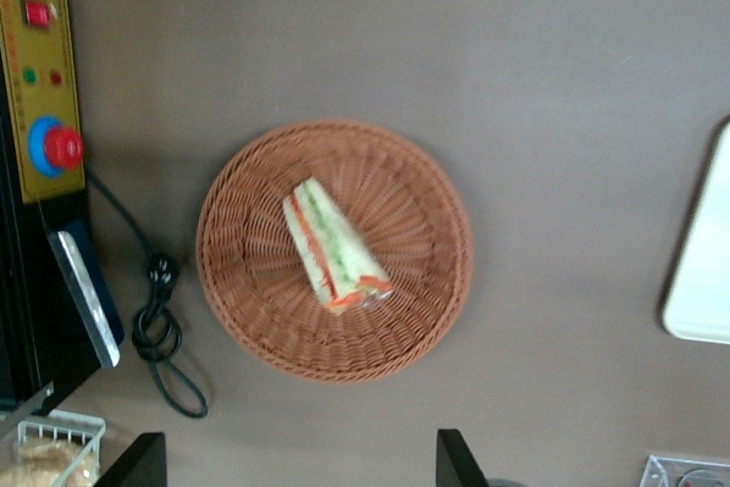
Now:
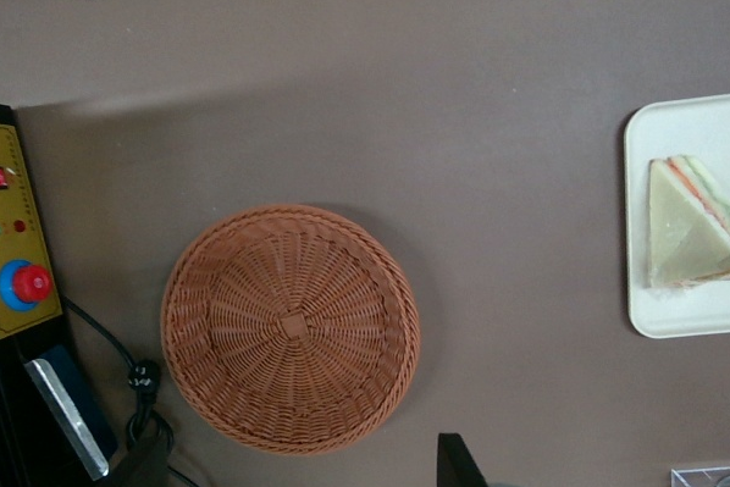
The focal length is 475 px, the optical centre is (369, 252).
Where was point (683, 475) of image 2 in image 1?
[660, 462]
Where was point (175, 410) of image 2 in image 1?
[188, 311]
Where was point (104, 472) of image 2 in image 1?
[115, 361]
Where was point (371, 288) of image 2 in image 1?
[426, 231]
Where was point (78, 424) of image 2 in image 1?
[97, 311]
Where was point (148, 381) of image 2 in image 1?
[168, 277]
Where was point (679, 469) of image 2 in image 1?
[656, 456]
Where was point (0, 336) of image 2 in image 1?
[24, 198]
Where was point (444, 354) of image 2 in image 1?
[477, 311]
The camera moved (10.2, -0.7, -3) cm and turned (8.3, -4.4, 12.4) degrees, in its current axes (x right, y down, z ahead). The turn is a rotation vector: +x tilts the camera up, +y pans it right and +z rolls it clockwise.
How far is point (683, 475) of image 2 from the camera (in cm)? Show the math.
Match in image 1: (660, 462)
Lens distortion: small
Without the rotation = (660, 462) rotated by (-8.3, 4.4, -12.4) degrees = (789, 482)
Parallax in x = 789 − 683 = 106 px
Pixels from centre = 789 − 369 = 420 px
Depth = (focal length × move right − pixels from centre × move ahead) ÷ parallax = (475 × 10.2 − 420 × (-3)) ÷ 106 = (4845 − (-1260)) ÷ 106 = 6105 ÷ 106 = 57.6 cm
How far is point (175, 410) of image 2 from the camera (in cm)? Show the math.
Match in image 1: (188, 311)
Lens distortion: small
Without the rotation = (188, 311) rotated by (-8.3, 4.4, -12.4) degrees = (247, 414)
Parallax in x = 247 − 175 = 72 px
Pixels from centre = 247 − 369 = -122 px
Depth = (focal length × move right − pixels from centre × move ahead) ÷ parallax = (475 × 10.2 − (-122) × (-3)) ÷ 72 = (4845 − 366) ÷ 72 = 4479 ÷ 72 = 62.2 cm
